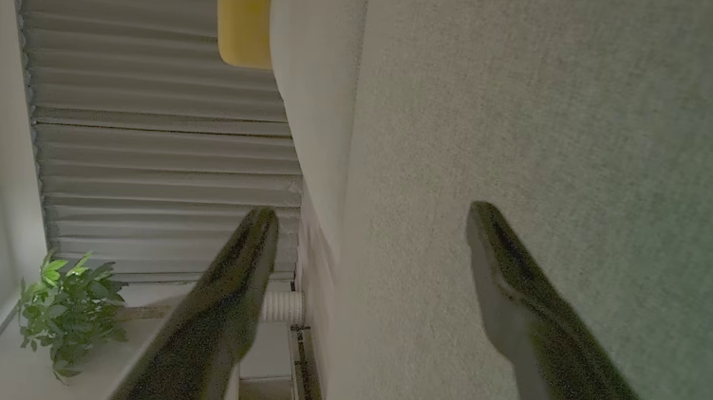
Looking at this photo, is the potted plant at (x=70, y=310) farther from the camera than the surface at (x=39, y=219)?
Nope.

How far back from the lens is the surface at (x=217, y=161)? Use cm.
391.8 cm, roughly.

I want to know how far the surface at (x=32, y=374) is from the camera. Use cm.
316.1 cm or so.

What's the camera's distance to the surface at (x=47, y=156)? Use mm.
Depth: 3649 mm.

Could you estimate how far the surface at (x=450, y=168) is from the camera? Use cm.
It's 20.4 cm away.

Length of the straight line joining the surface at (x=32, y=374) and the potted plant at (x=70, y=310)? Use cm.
The distance is about 52.4 cm.

